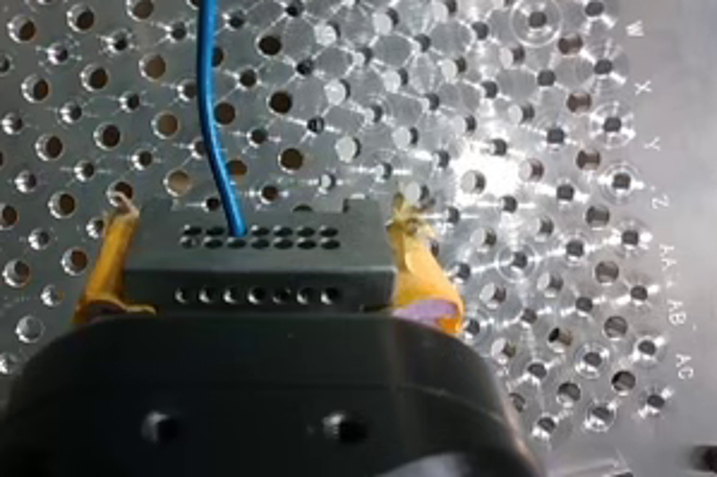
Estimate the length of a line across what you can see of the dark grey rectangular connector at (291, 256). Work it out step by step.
Actual size ≈ 4.2 cm
Edges: (128, 256), (392, 256)
Apparent size = 392 - 128 = 264 px
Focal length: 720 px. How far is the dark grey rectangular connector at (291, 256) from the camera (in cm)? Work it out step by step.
Depth = focal length · actual size / apparent size = 720 · 4.2 / 264 = 11.5 cm
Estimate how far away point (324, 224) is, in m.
0.121
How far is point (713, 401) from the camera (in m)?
0.260
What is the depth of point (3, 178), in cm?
24.7
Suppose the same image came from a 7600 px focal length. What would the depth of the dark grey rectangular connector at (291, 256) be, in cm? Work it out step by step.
Depth = focal length · actual size / apparent size = 7600 · 4.2 / 264 = 120.9 cm
